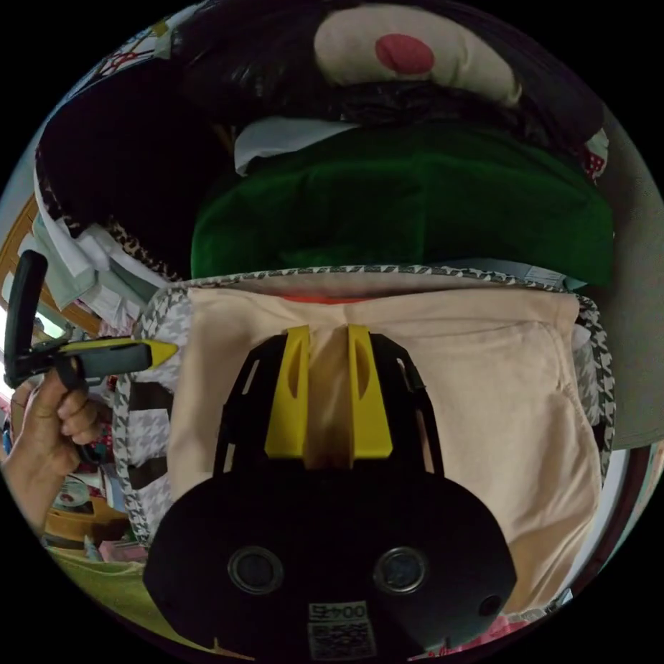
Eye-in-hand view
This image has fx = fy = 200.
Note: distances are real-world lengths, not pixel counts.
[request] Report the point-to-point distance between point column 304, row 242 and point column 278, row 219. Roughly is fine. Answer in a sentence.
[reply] My estimate is 47 mm.
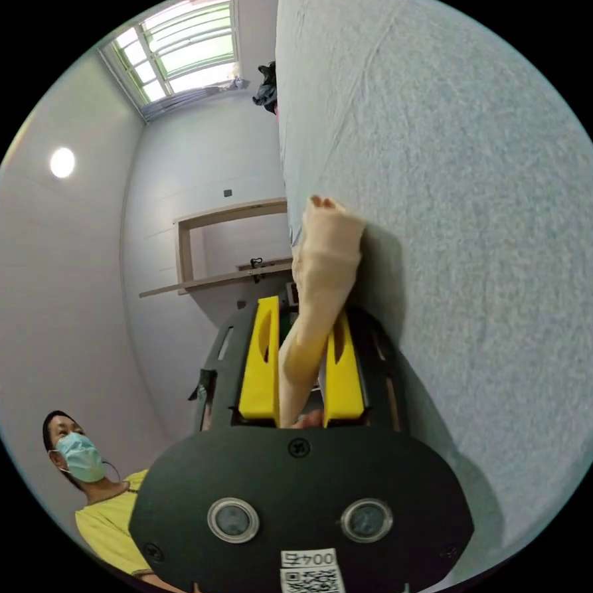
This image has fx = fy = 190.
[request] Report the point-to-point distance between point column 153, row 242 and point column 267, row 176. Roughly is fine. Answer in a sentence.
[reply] My estimate is 2025 mm.
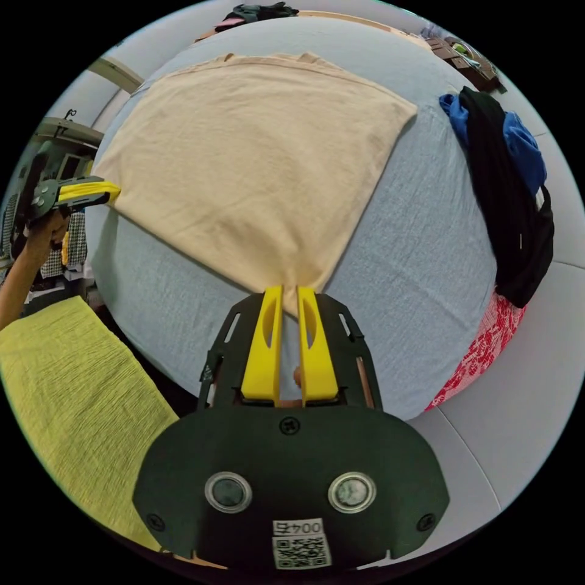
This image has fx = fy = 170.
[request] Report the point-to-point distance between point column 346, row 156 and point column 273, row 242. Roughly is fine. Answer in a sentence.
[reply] My estimate is 147 mm.
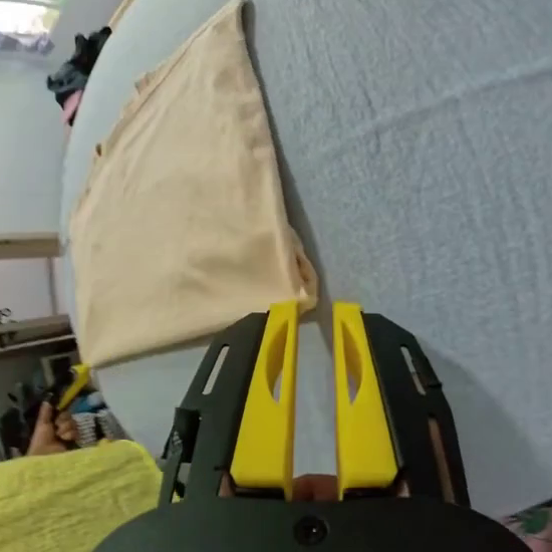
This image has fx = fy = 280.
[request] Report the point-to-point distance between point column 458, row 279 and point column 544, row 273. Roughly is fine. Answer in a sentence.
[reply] My estimate is 57 mm.
